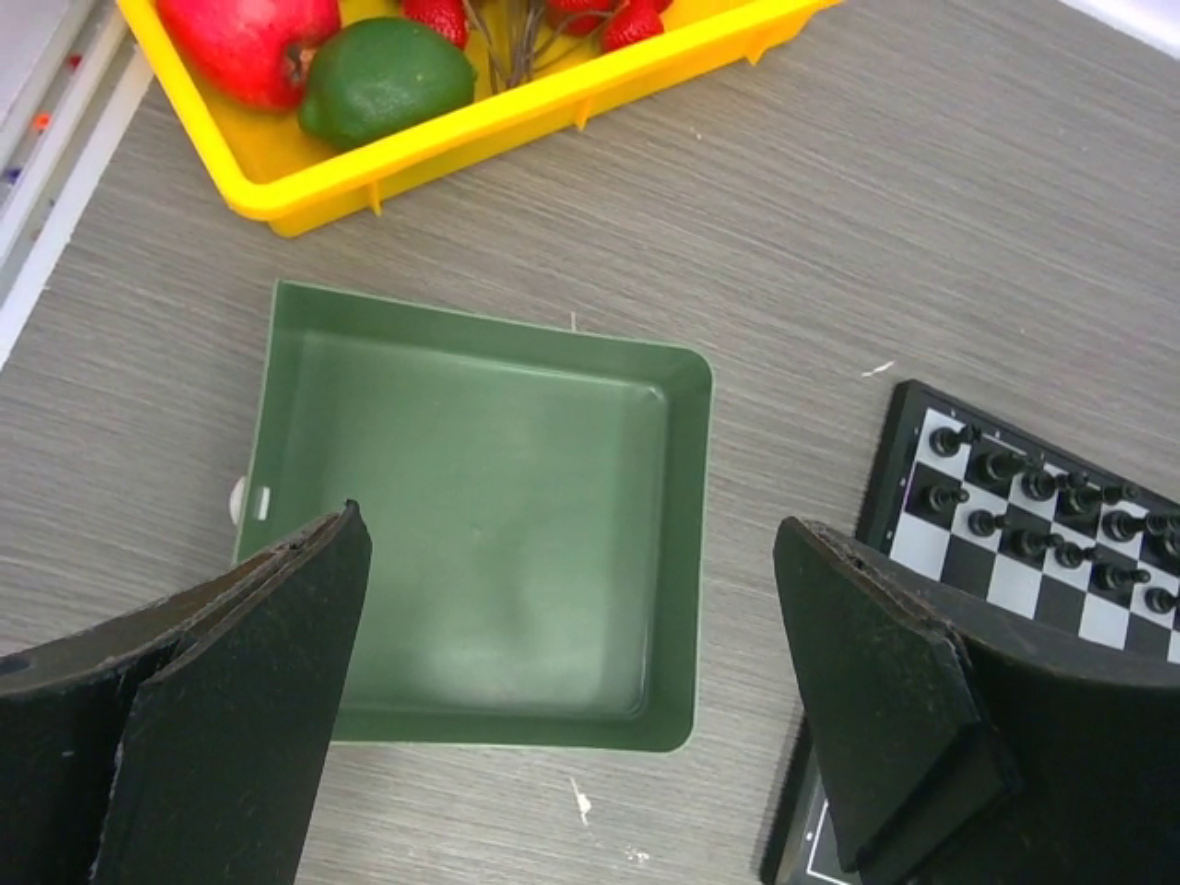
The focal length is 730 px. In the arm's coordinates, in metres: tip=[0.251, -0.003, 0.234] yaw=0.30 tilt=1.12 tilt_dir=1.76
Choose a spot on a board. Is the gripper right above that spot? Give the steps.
Board: pixel (1072, 598)
Where the gripper would land: (481, 580)
Gap right in the image: about 0.333 m
Gap up in the image: about -0.010 m
Image right, in the arm's axes = (cos(yaw), sin(yaw)) = (cos(0.30), sin(0.30)) = (0.955, 0.296)
Image up, in the arm's axes = (-sin(yaw), cos(yaw)) = (-0.296, 0.955)
Move = gap right * image right + gap up * image up = 0.333 * (0.955, 0.296) + (-0.010) * (-0.296, 0.955) = (0.321, 0.089) m
New position = tip + move = (0.251, -0.003) + (0.321, 0.089) = (0.572, 0.086) m
Length of the move = sqrt(0.321^2 + 0.089^2) = 0.333 m
Lined up (within 0.02 m)? 0.333 >= 0.02, so no
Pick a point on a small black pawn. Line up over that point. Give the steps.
Small black pawn: pixel (948, 441)
Where the gripper would land: (481, 580)
Gap right in the image: about 0.256 m
Gap up in the image: about 0.077 m
Image right, in the arm's axes = (cos(yaw), sin(yaw)) = (cos(0.30), sin(0.30)) = (0.955, 0.296)
Image up, in the arm's axes = (-sin(yaw), cos(yaw)) = (-0.296, 0.955)
Move = gap right * image right + gap up * image up = 0.256 * (0.955, 0.296) + 0.077 * (-0.296, 0.955) = (0.222, 0.149) m
New position = tip + move = (0.251, -0.003) + (0.222, 0.149) = (0.473, 0.146) m
Length of the move = sqrt(0.222^2 + 0.149^2) = 0.267 m
Lined up before the move (within 0.02 m)? 0.267 >= 0.02, so no
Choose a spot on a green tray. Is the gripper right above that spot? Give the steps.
Green tray: pixel (522, 461)
Where the gripper would land: (481, 580)
Gap right in the image: about 0.018 m
Gap up in the image: about 0.059 m
Image right, in the arm's axes = (cos(yaw), sin(yaw)) = (cos(0.30), sin(0.30)) = (0.955, 0.296)
Image up, in the arm's axes = (-sin(yaw), cos(yaw)) = (-0.296, 0.955)
Move = gap right * image right + gap up * image up = 0.018 * (0.955, 0.296) + 0.059 * (-0.296, 0.955) = (0.000, 0.062) m
New position = tip + move = (0.251, -0.003) + (0.000, 0.062) = (0.251, 0.059) m
Length of the move = sqrt(0.000^2 + 0.062^2) = 0.062 m
Lined up (within 0.02 m)? 0.062 >= 0.02, so no
